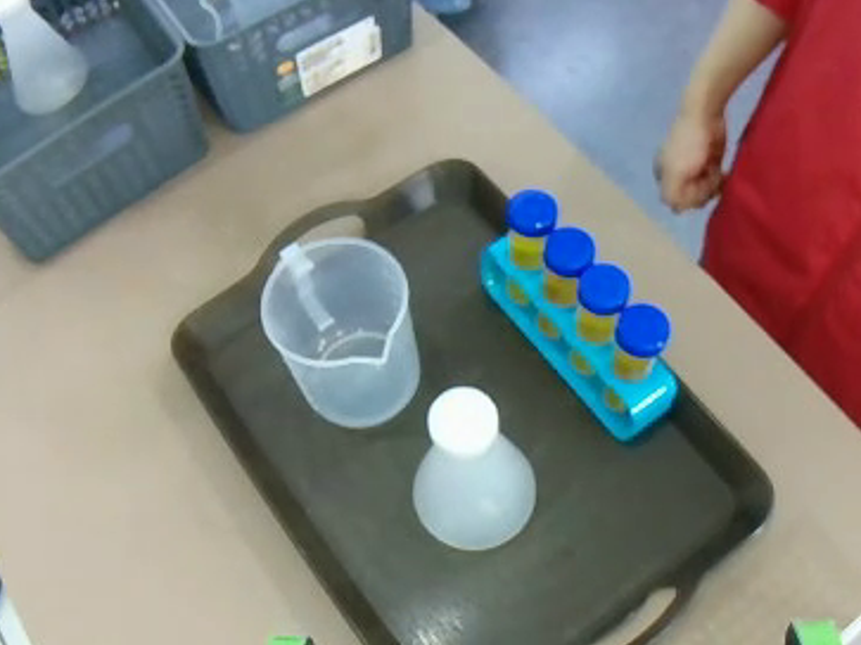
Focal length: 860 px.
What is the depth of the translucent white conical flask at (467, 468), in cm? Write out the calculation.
Real size ≈ 7.3 cm
Edges: (418, 468), (530, 468)
Size in pixels = 530 − 418 = 112 px
Depth = focal length × real size / size in pixels = 860 × 7.3 / 112 = 56.1 cm
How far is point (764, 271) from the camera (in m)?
0.769
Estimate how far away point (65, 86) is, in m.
0.734
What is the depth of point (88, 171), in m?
0.636
